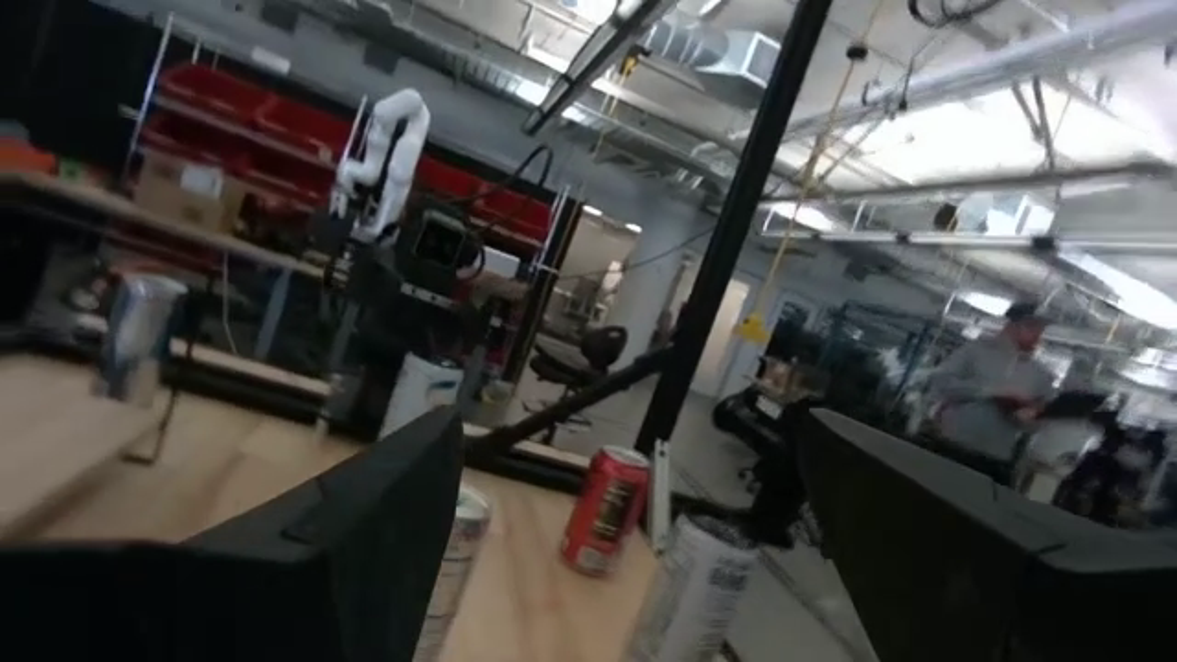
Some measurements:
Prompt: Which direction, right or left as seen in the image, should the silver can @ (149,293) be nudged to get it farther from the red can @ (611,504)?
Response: Left.

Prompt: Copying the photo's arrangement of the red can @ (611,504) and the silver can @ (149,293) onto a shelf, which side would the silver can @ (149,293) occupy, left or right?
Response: Left.

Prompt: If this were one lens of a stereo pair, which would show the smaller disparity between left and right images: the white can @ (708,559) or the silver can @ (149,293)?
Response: The silver can.

